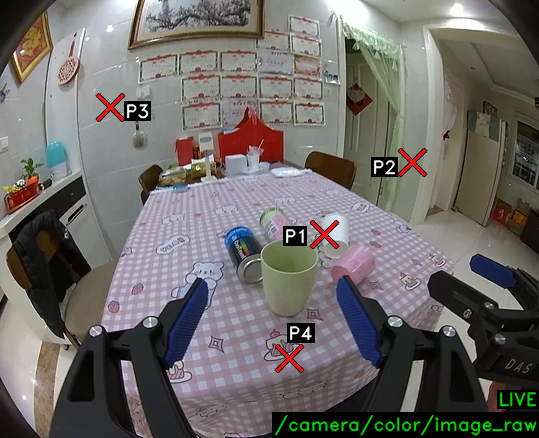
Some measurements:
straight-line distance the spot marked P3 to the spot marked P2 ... 284.7 centimeters
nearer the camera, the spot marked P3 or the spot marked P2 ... the spot marked P3
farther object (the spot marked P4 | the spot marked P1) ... the spot marked P1
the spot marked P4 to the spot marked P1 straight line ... 27.6 centimeters
